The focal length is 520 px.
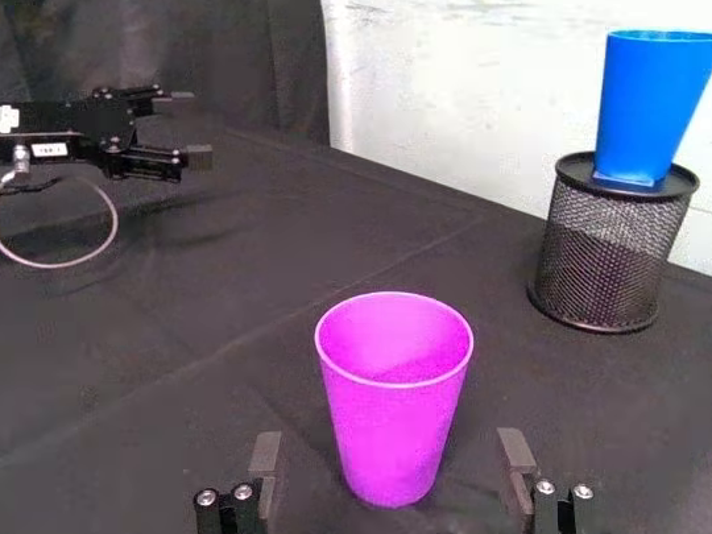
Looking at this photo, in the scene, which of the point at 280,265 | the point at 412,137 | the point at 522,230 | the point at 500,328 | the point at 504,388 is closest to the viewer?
the point at 504,388

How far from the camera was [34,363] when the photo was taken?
1.056 ft

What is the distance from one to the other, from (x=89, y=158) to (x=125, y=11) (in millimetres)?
514

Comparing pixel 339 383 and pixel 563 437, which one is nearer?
pixel 339 383

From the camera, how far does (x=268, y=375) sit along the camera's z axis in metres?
0.31

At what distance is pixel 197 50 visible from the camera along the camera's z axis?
83.9cm

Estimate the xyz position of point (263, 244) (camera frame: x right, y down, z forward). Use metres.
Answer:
(-0.083, -0.020, 0.463)

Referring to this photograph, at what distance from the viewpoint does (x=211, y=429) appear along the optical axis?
0.28 meters

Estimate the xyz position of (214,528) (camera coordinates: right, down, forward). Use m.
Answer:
(-0.036, 0.066, 0.129)

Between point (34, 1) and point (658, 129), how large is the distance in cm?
78.2

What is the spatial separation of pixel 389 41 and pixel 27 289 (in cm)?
75.7

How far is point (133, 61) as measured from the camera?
0.81m

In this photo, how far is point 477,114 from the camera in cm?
84.4

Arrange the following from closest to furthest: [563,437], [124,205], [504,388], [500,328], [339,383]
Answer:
[339,383], [563,437], [504,388], [500,328], [124,205]

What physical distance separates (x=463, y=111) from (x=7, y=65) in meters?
0.67

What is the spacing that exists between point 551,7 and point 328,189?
40.6 cm

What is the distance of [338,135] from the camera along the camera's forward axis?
44.24 inches

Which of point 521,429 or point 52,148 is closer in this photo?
point 521,429

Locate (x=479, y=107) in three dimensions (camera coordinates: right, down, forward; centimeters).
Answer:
(19.7, -25.5, 83.8)

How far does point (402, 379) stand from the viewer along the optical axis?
9.95 inches

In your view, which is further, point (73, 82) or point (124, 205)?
point (73, 82)

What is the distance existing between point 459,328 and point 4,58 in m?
0.76

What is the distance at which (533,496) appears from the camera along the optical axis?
0.14 meters
